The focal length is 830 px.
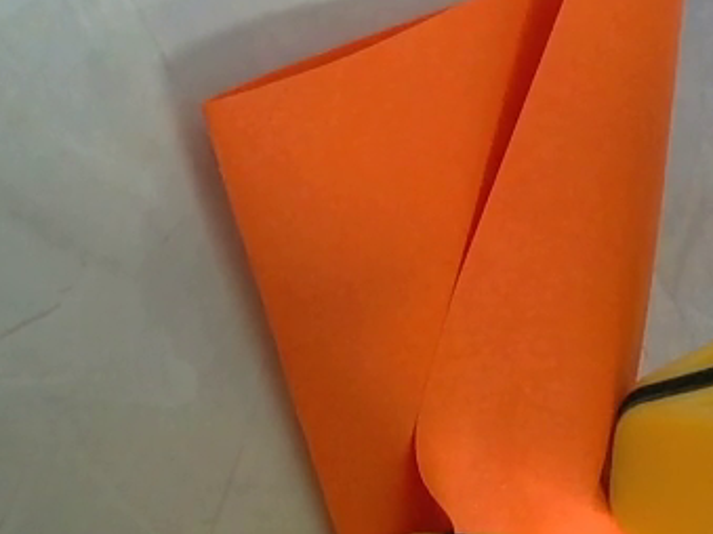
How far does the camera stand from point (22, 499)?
6.5 cm

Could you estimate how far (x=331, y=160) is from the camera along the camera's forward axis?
77 mm

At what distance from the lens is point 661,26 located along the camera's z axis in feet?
0.338

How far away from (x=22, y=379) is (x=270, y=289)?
0.022 meters

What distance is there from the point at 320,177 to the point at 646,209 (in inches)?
1.99

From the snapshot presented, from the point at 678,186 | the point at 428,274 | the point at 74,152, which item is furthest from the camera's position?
the point at 678,186

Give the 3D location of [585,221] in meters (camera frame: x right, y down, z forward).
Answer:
(0.028, -0.005, 0.098)

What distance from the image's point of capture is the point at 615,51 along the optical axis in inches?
3.86

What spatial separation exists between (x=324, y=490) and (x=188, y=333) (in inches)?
0.89

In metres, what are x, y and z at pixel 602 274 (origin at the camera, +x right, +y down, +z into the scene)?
(0.031, 0.001, 0.101)

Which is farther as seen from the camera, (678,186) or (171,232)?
(678,186)

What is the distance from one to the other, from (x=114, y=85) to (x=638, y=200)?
0.219ft

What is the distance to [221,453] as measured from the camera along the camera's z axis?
0.248 feet

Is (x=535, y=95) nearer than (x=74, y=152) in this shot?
No

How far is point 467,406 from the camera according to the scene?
0.091 meters

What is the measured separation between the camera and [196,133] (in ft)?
0.231

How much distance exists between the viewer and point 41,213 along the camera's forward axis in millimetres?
63

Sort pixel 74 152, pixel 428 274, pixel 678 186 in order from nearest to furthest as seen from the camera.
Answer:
pixel 74 152 < pixel 428 274 < pixel 678 186

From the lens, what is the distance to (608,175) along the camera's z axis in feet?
0.326

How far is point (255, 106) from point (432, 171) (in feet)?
0.069

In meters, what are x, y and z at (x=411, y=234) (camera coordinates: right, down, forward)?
(0.006, -0.003, 0.084)

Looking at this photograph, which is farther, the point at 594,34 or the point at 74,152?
the point at 594,34
